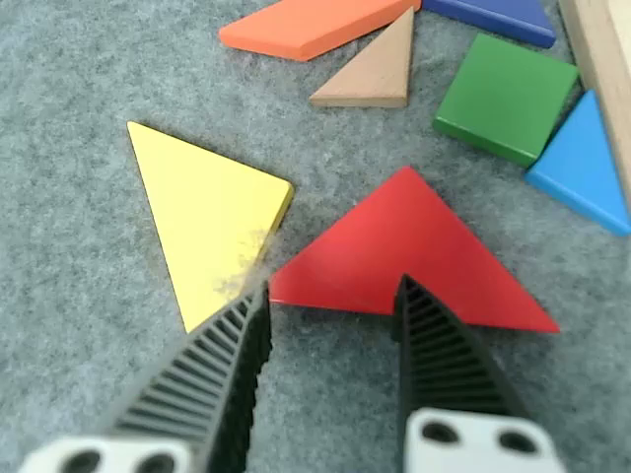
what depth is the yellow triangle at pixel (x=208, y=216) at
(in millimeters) 139 millimetres
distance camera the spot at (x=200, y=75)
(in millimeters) 157 millimetres
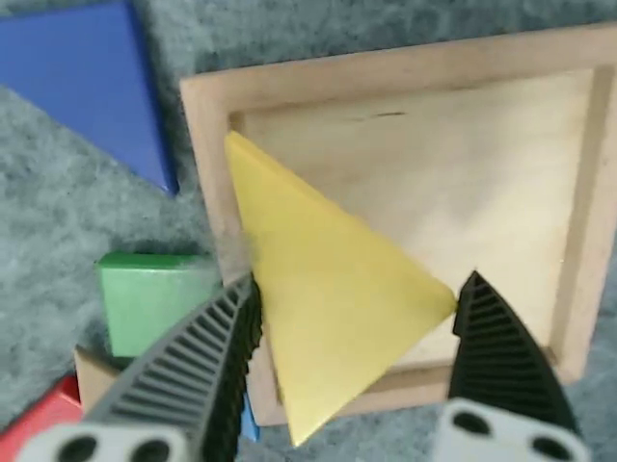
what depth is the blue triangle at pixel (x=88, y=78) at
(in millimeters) 114 millimetres
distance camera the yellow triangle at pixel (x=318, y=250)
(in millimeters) 106 millimetres
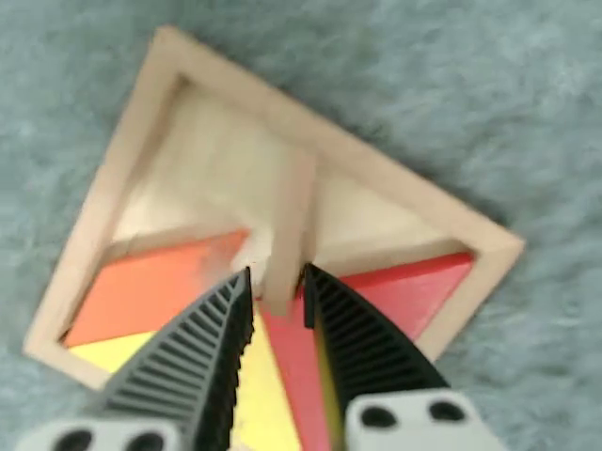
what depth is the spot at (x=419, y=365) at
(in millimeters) 87 millimetres
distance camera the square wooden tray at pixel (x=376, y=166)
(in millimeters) 126 millimetres
